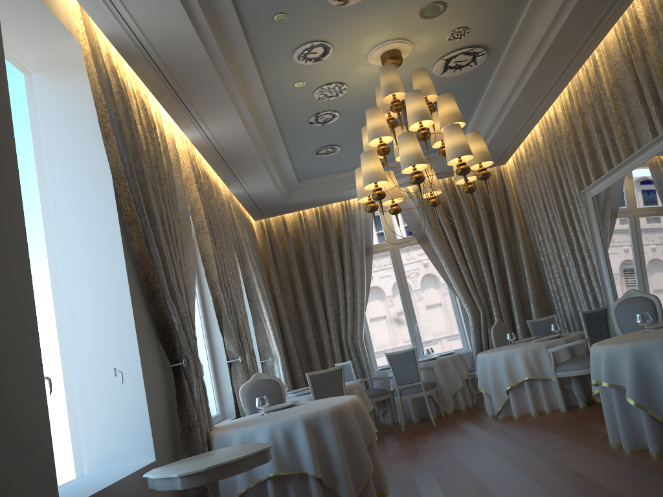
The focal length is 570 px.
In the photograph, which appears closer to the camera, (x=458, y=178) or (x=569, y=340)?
(x=458, y=178)

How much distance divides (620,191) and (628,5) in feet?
6.71

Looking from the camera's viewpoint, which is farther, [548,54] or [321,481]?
[548,54]

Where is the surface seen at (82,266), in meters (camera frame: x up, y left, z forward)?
(-0.14, 1.96, 4.51)

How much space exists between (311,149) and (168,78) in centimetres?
356

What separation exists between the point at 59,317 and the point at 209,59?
2584 mm

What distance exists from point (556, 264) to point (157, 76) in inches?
291

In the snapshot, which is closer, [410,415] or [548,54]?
[548,54]

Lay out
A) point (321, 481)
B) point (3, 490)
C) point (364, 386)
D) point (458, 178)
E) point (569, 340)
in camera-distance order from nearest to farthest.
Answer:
1. point (3, 490)
2. point (321, 481)
3. point (458, 178)
4. point (569, 340)
5. point (364, 386)

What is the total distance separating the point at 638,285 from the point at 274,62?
481 cm

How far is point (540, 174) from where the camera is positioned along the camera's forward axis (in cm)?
975

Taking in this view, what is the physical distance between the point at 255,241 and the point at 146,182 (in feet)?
18.2

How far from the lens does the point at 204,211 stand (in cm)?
710

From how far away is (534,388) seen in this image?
23.3 feet

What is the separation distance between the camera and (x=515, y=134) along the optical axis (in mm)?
9337

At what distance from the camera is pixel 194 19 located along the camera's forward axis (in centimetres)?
469

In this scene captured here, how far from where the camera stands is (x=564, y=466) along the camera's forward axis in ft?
14.8

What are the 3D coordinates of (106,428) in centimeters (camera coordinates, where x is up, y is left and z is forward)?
(-134, 168, 428)

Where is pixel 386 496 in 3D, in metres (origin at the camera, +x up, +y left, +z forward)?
(-2.08, -0.46, 4.82)

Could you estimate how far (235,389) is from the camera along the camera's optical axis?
7019 mm

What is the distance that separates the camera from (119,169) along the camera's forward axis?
180 inches

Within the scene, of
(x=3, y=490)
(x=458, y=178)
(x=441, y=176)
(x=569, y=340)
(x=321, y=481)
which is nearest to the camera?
(x=3, y=490)

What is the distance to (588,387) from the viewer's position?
7035 millimetres
